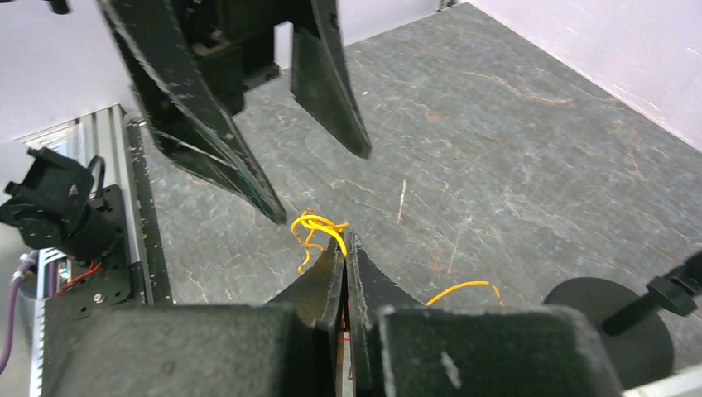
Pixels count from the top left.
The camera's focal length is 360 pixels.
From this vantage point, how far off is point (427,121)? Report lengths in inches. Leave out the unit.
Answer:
22
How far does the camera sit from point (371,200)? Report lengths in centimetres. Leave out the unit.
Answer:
49
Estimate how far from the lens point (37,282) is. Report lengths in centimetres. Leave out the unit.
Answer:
46
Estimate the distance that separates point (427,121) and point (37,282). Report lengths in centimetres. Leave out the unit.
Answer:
58
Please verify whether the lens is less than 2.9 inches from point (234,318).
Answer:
Yes
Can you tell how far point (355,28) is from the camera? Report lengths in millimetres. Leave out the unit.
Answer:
769
